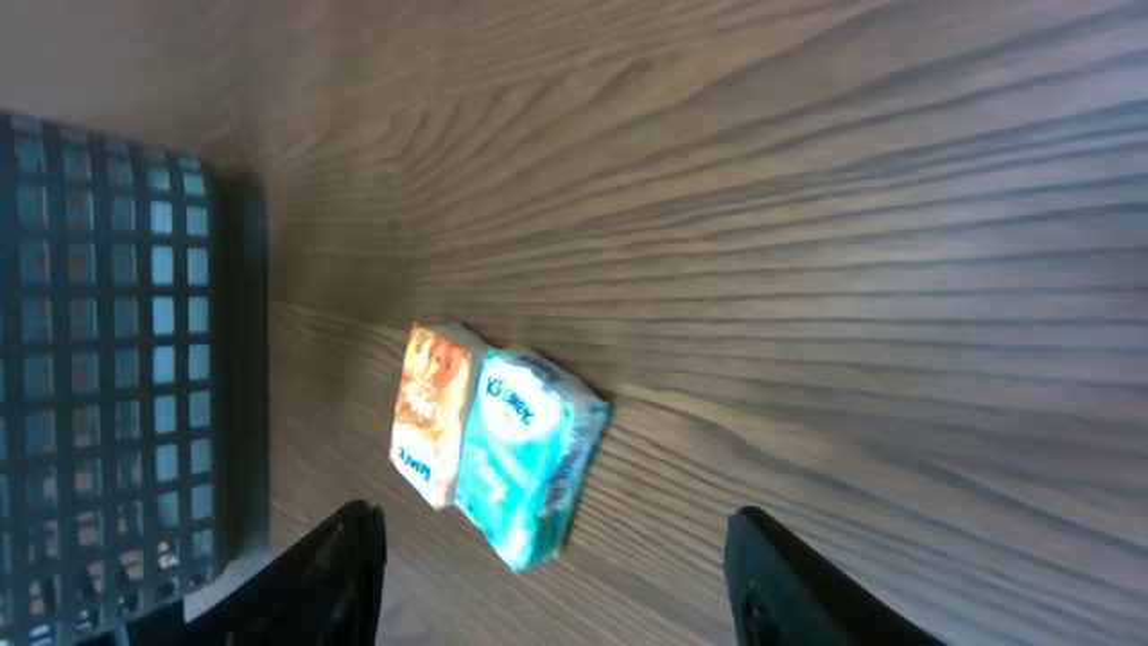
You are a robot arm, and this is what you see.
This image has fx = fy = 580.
Q: Any idea how wide the teal packet is?
A: 5.1 centimetres
Q: Give me the longest visible dimension of the teal packet.
A: 7.6 centimetres
Q: At what distance from the camera does the teal packet appear?
A: 21.4 centimetres
